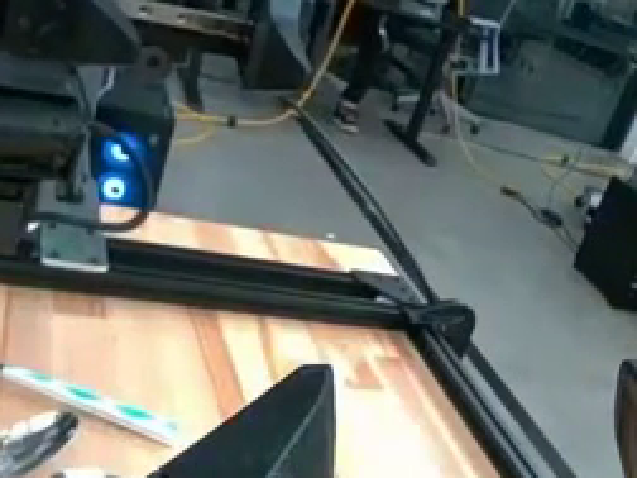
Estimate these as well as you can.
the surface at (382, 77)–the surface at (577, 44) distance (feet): 4.7
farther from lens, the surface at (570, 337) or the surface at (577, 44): surface at (577, 44)
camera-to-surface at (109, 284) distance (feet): 2.3
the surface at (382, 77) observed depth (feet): 16.6
